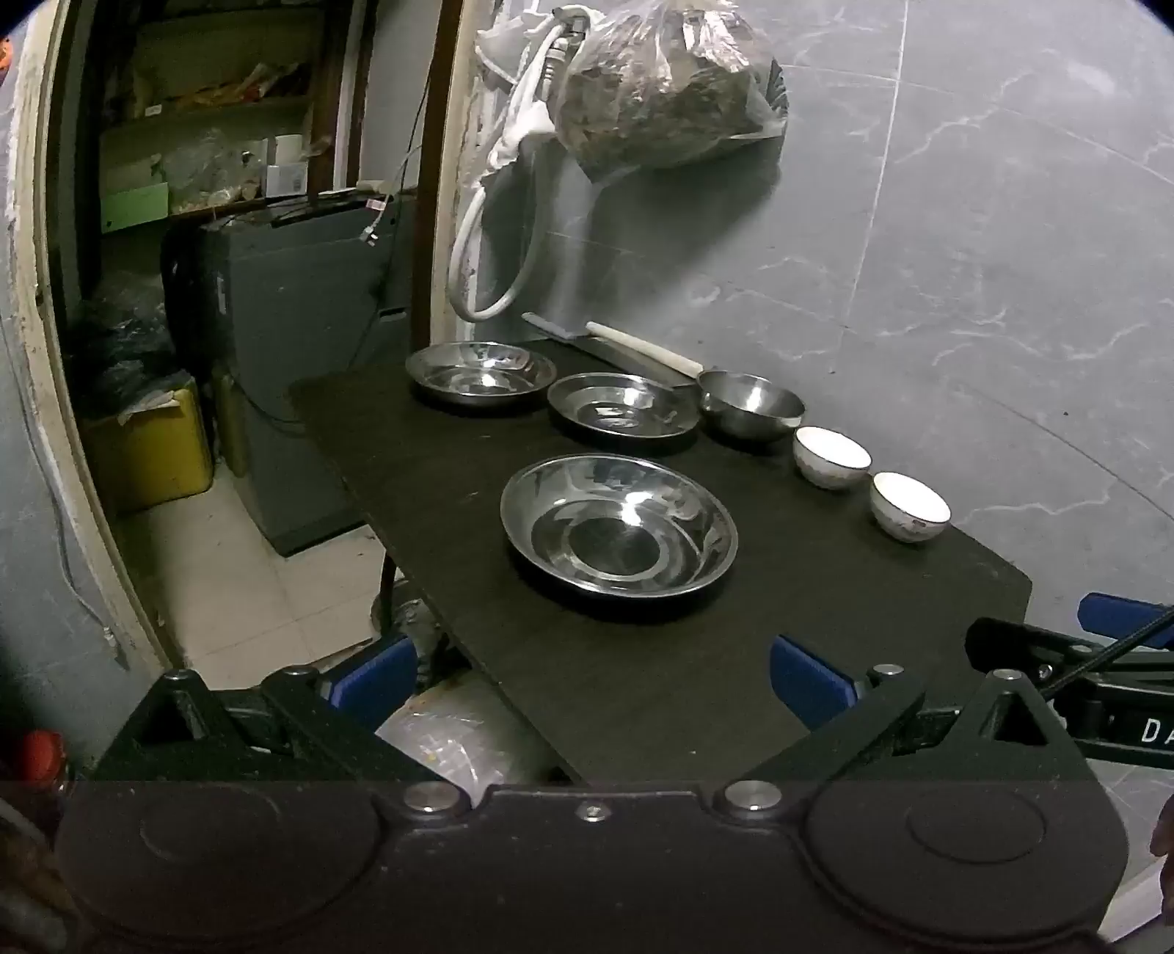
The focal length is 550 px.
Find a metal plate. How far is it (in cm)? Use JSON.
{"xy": [617, 405], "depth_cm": 60.1}
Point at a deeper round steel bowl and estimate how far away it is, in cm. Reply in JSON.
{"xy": [613, 525], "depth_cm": 40.6}
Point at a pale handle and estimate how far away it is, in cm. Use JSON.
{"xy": [670, 359], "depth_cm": 74.0}
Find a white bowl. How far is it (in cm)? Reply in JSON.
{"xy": [927, 518], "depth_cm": 42.8}
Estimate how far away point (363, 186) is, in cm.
111.0
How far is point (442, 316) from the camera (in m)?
0.947
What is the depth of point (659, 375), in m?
0.704
